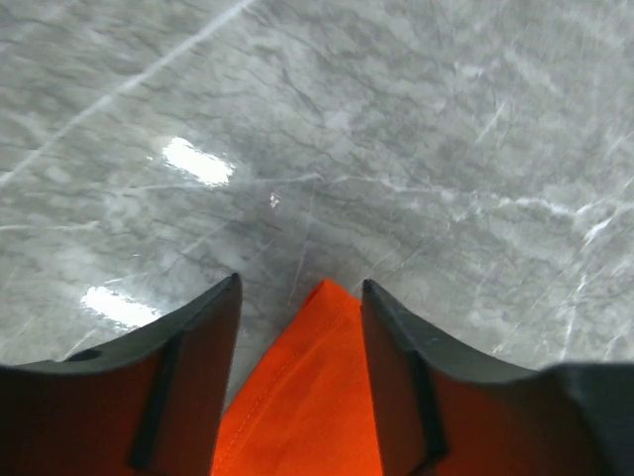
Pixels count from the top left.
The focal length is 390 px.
- the spot at pixel (x=68, y=66) depth estimate (inches): 7
- the spot at pixel (x=532, y=169) z distance from camera (inches): 9
- the spot at pixel (x=374, y=191) depth (from camera) (inches): 8
- depth offset the spot at pixel (x=278, y=400) relative to the spot at pixel (x=409, y=416) (inches): 5
- camera range to the spot at pixel (x=554, y=82) (inches): 8
